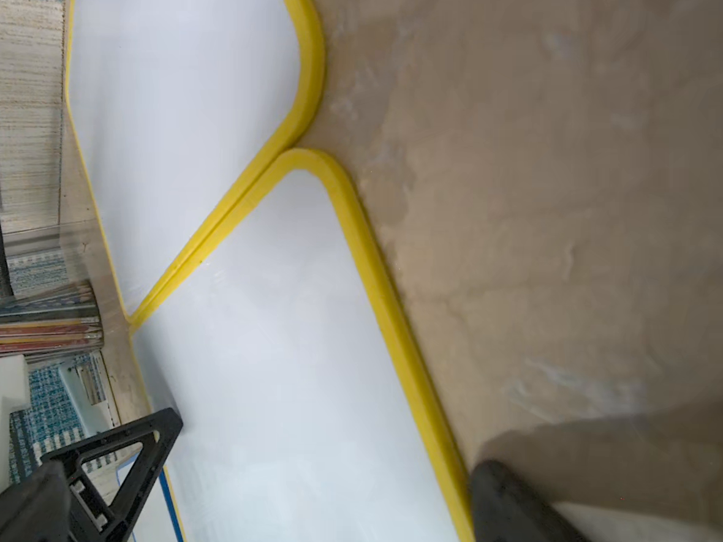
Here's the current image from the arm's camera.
Between pixel (3, 391) and pixel (598, 294), the greater distance from the camera belongs to pixel (3, 391).
Between pixel (597, 239) and pixel (487, 388), the greater distance from the camera belongs to pixel (487, 388).
Between pixel (424, 162) and pixel (619, 130), the greater distance from the camera belongs to pixel (424, 162).
Measured point to point, pixel (424, 162) and pixel (487, 388) are 2.0 inches apart.
In camera coordinates, pixel (678, 417) has a depth of 3.2 inches.
Measured in 3D, the distance from pixel (678, 417) to pixel (598, 294) is 0.8 inches.
The 3D distance between pixel (619, 130) and pixel (3, 391) comes to 12.4 inches.
